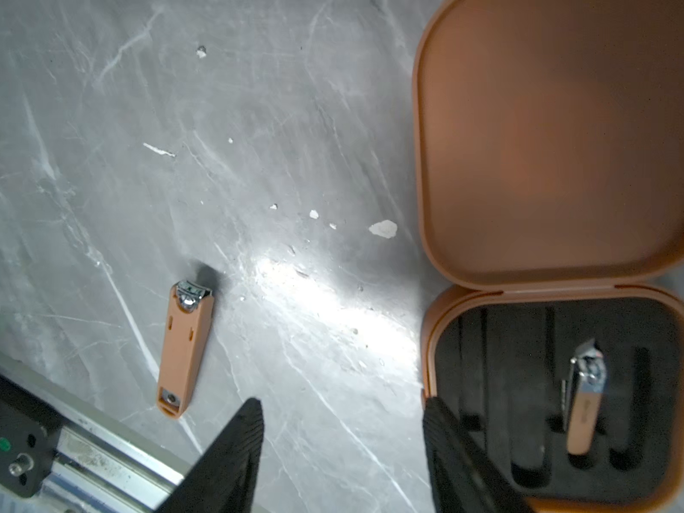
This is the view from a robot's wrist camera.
In image coordinates, is the brown lid located right or left of the brown-handled clipper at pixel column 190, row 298?
(1) right
(2) left
1
Is the brown-handled clipper too wide for fingers limited to a 4cm opening?
(1) Yes
(2) No
2
In the image, is the brown-handled clipper down or up with respect to the brown lid?
(1) up
(2) down
2
